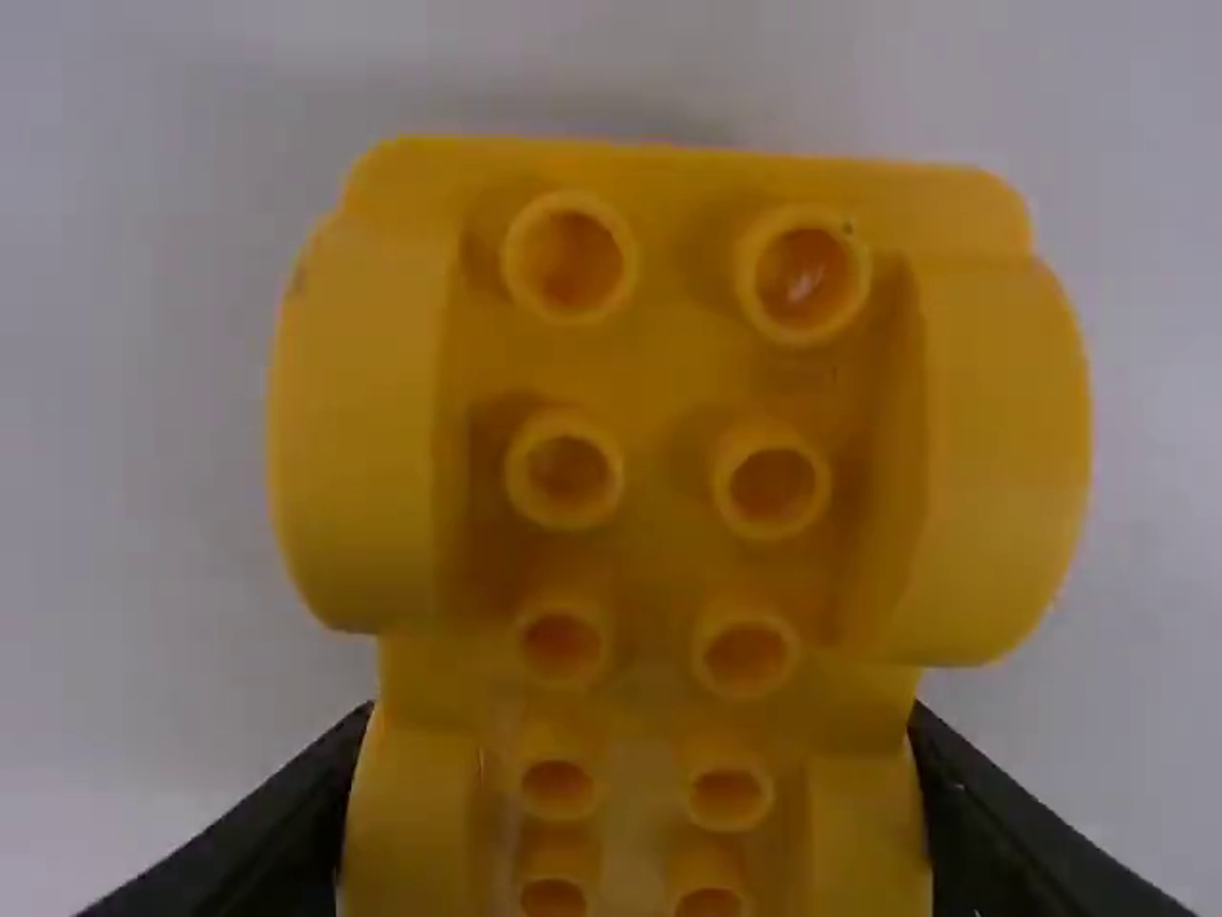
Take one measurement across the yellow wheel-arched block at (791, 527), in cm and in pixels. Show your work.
Physical span ≈ 6.2 cm
Endpoints: (275, 527), (1079, 527)
Span in pixels = 1079 - 275 = 804 px
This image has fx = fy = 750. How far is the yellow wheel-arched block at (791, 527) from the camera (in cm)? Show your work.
Distance = focal length × physical span / span in pixels = 750 × 6.2 / 804 = 5.8 cm
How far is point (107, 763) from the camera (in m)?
0.117
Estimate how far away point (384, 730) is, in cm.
7.2
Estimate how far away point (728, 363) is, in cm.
6.2
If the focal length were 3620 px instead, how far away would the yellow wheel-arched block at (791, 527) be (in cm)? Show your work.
Distance = focal length × physical span / span in pixels = 3620 × 6.2 / 804 = 27.9 cm
